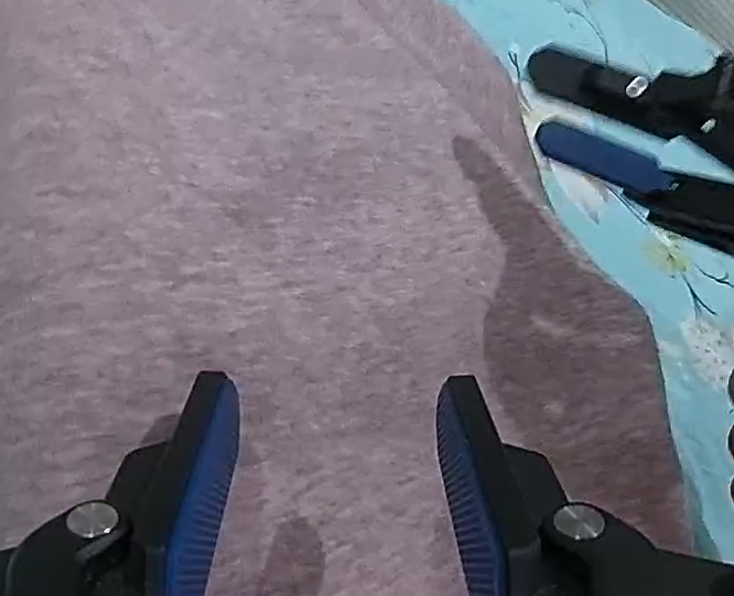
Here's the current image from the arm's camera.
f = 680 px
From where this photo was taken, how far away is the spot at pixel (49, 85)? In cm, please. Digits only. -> 15.2
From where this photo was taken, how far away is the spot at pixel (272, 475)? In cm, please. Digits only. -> 14.5
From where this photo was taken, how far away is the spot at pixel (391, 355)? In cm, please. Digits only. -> 17.9
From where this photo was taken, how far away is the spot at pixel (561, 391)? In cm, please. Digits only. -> 20.4
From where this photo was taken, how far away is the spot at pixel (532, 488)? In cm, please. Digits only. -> 9.4
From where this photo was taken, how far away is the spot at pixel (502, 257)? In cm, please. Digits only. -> 21.7
